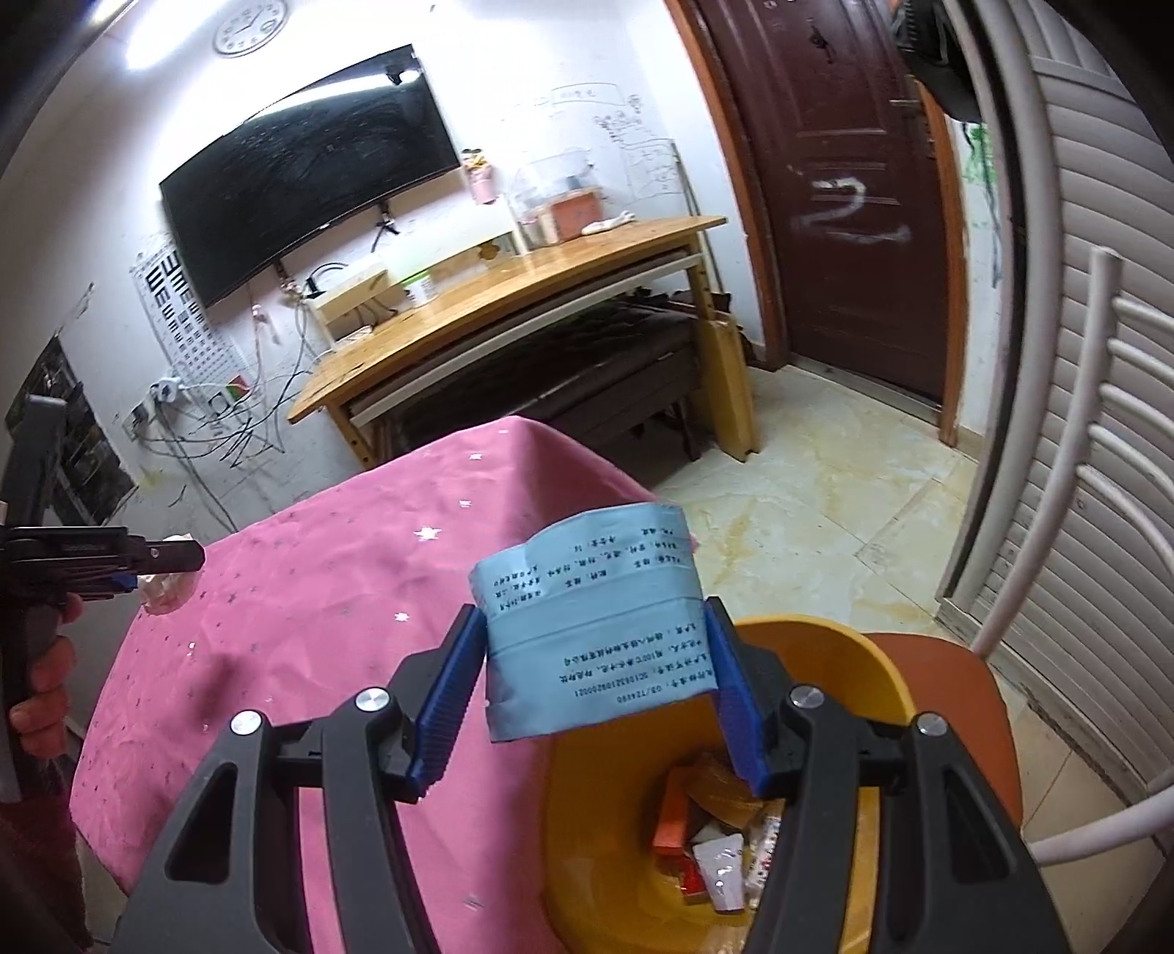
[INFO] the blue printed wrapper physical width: 2.1 inches
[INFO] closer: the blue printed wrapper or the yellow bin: the blue printed wrapper
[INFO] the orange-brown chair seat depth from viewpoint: 13.2 inches
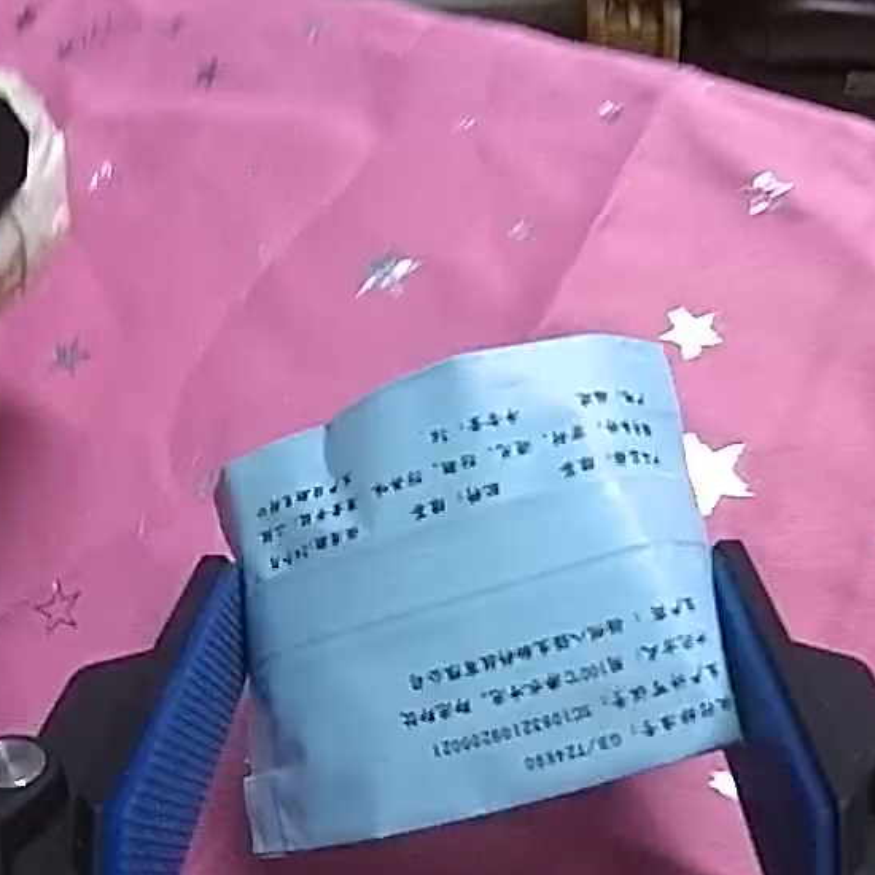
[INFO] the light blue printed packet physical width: 2.1 inches
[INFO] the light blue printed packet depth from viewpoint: 4.0 inches
